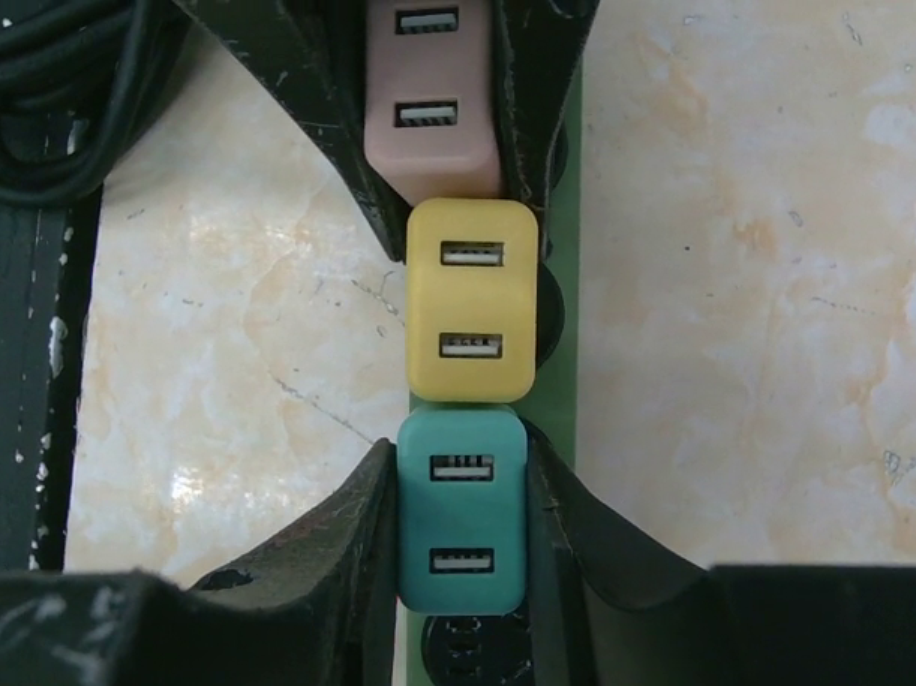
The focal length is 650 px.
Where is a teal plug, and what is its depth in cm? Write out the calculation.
Position in the image: (460, 510)
Edge pixels: (462, 408), (462, 614)
Apparent size = 614 - 408 = 206 px
Physical size: about 4.0 cm
Depth = focal length * physical size / apparent size = 650 * 4.0 / 206 = 12.6 cm
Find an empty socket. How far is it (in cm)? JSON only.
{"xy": [483, 659], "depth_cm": 14.9}
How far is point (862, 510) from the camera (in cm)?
21.2
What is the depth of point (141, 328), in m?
0.205
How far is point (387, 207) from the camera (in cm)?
14.8
